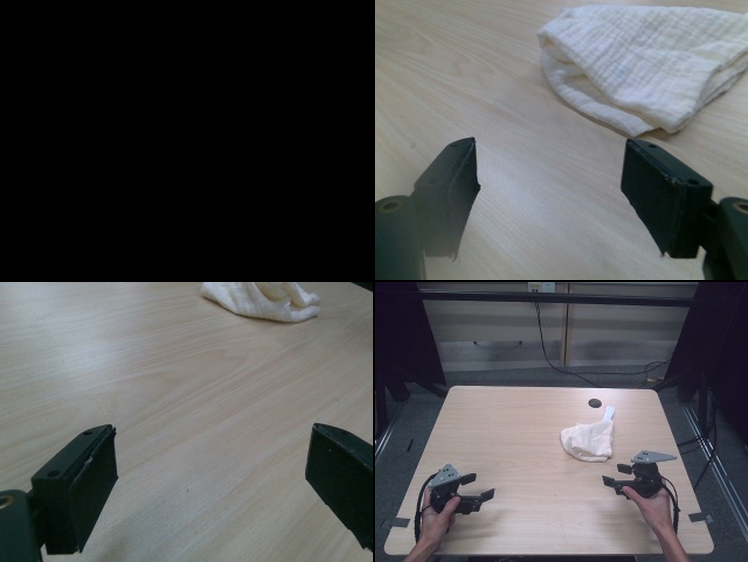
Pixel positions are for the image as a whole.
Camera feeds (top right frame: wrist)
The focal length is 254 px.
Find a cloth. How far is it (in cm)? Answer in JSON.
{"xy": [641, 64], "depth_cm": 20.9}
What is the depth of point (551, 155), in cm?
19.3
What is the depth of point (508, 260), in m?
0.15
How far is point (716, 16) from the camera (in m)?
0.21
